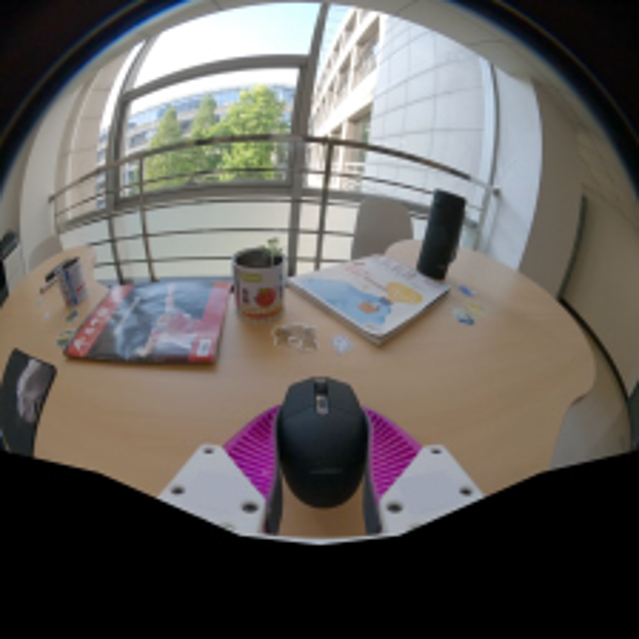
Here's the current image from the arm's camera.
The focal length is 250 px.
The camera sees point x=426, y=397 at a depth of 26 cm.
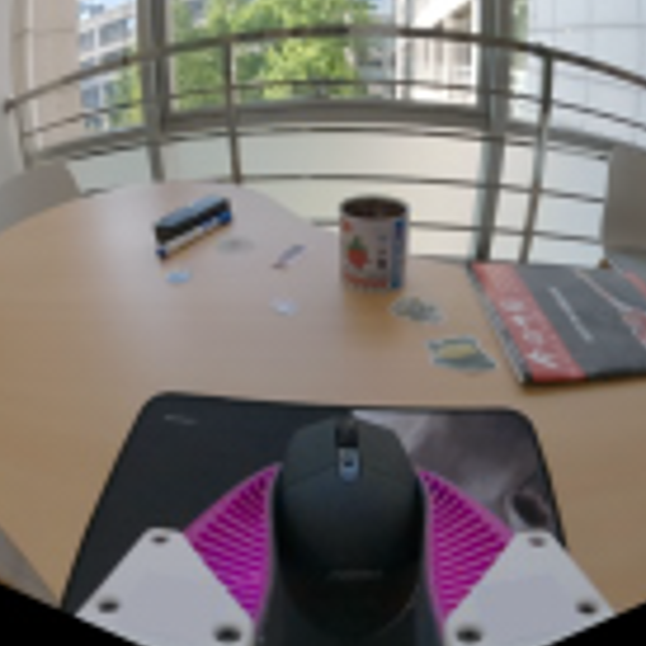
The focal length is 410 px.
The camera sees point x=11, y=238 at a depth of 68 cm.
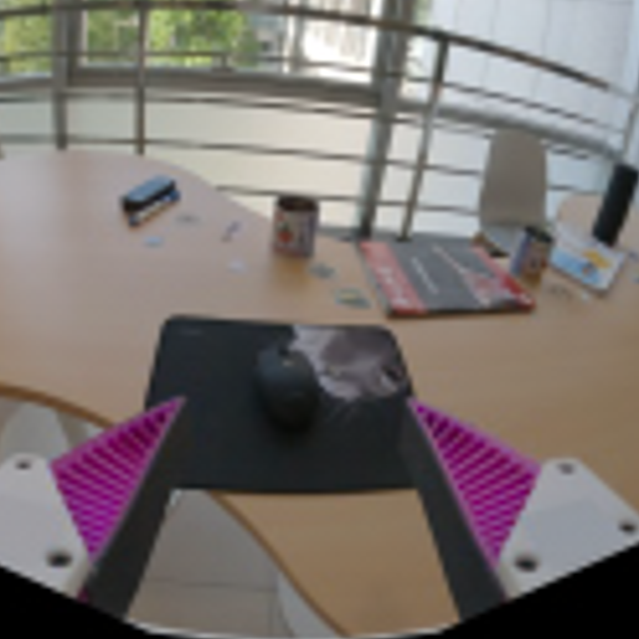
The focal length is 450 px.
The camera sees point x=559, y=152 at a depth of 213 cm.
